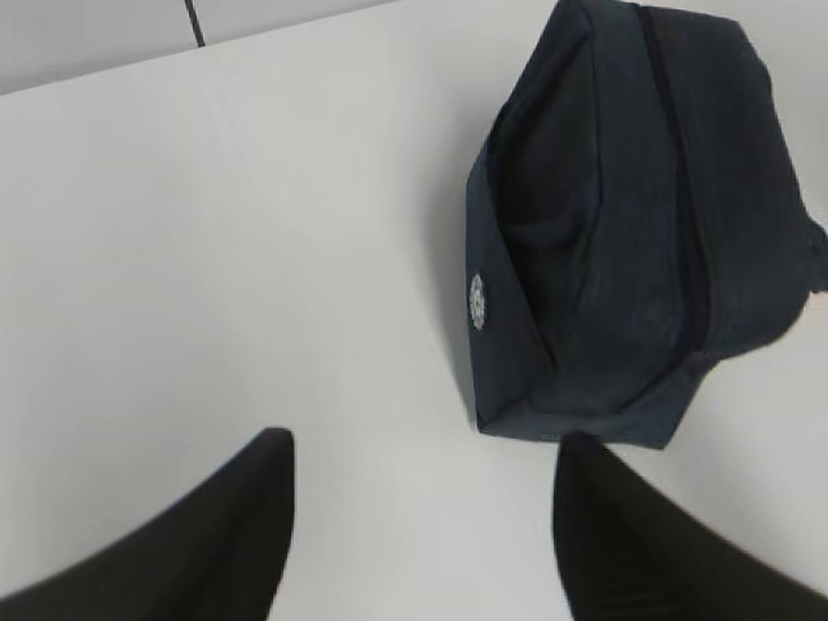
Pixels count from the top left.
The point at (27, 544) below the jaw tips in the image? Yes.
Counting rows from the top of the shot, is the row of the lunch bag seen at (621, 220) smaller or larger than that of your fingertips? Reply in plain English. The row number is smaller for the lunch bag seen at (621, 220).
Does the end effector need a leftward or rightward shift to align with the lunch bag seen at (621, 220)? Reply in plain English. Looks like right.
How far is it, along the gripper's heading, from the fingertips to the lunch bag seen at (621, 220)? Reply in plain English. It's 0.172 m.
